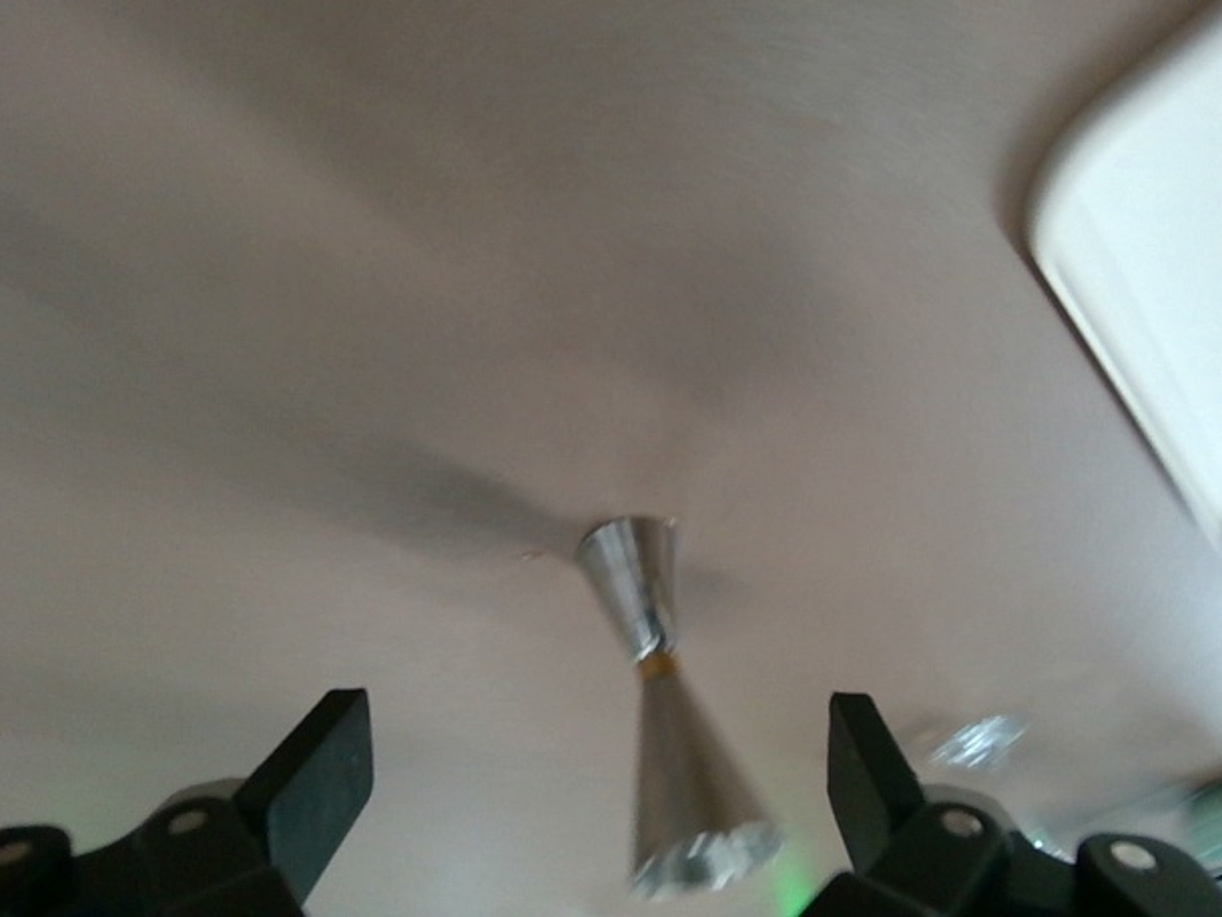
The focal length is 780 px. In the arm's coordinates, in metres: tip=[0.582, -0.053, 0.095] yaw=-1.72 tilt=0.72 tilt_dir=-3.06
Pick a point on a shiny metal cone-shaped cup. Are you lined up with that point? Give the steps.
Shiny metal cone-shaped cup: at (703, 835)
Spot straight below the gripper: (540, 405)
Error right in the image ≈ 0.025 m
Error up in the image ≈ -0.069 m
Image right, in the arm's axes = (cos(yaw), sin(yaw)) = (cos(-1.72), sin(-1.72)) = (-0.149, -0.989)
Image up, in the arm's axes = (-sin(yaw), cos(yaw)) = (0.989, -0.149)
Move = error right × image right + error up × image up = 0.025 × (-0.149, -0.989) + (-0.069) × (0.989, -0.149) = (-0.072, -0.014) m
Goal = tip + move = (0.582, -0.053) + (-0.072, -0.014) = (0.510, -0.067) m
Length of the move = √((-0.072)² + (-0.014)²) = 0.073 m
Lined up (within 0.02 m)? 0.073 ≥ 0.02, so no
